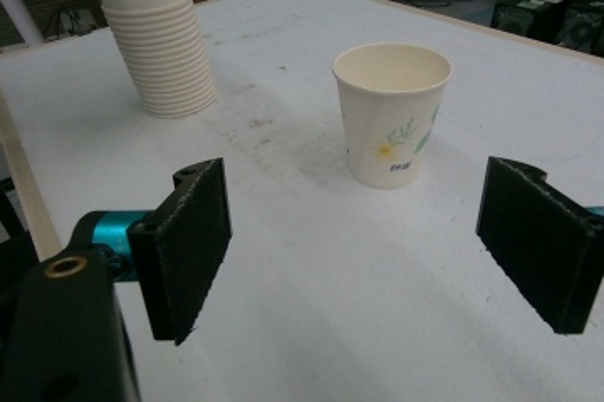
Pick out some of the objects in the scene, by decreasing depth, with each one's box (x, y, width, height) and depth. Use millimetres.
1. stack of paper cups: [102, 0, 113, 117], 305 mm
2. white paper cup: [332, 44, 119, 145], 200 mm

